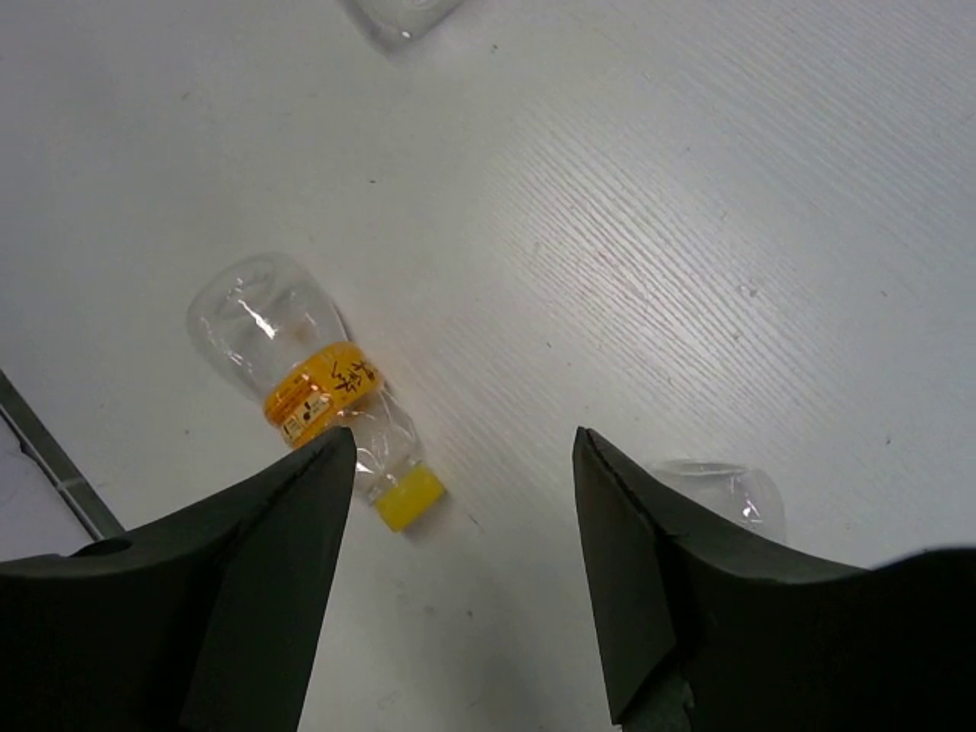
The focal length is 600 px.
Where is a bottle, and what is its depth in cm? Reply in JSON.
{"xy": [266, 327], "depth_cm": 33.4}
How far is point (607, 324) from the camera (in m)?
0.300
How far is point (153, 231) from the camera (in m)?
0.353
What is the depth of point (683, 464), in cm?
28.8
